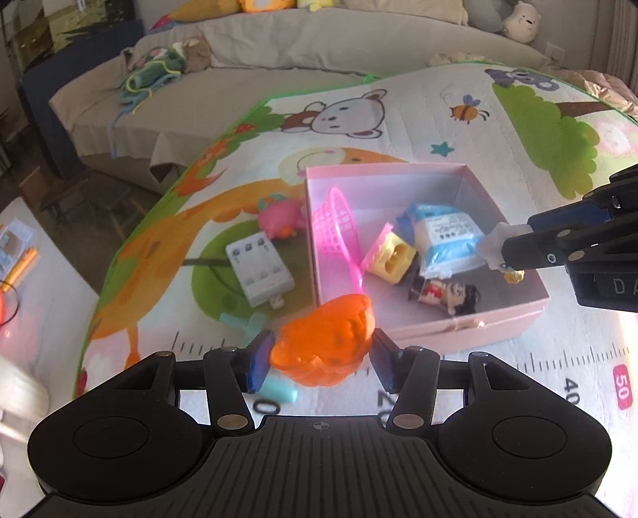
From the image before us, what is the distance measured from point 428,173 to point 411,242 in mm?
98

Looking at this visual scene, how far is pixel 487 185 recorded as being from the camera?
409 millimetres

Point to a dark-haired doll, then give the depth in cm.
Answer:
(450,293), 25.3 cm

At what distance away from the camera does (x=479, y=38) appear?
675 mm

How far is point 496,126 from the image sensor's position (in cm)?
43.4

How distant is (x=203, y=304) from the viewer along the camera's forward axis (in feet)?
0.932

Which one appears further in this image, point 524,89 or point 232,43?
point 232,43

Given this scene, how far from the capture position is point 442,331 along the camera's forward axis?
203 millimetres

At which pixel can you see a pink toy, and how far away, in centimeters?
[279, 217], 31.8 centimeters

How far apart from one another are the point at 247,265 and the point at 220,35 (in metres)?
1.396

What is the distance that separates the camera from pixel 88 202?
3.224 ft

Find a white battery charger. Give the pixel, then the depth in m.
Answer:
(259, 267), 0.295 m

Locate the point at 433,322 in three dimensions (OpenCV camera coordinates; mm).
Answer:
(76, 41, 191)

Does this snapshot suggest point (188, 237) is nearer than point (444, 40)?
Yes

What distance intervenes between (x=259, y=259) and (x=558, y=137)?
50.7cm

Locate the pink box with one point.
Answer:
(458, 331)

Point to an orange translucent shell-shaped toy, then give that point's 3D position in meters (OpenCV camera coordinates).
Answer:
[327, 339], at (0.003, 0.034, 0.129)

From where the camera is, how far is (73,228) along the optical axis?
1069 millimetres

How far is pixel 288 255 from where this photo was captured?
321 millimetres

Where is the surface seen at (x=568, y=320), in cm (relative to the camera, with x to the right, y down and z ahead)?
(28.5, 6.7, 25.3)

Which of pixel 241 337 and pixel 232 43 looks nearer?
pixel 241 337

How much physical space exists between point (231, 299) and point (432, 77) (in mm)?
646
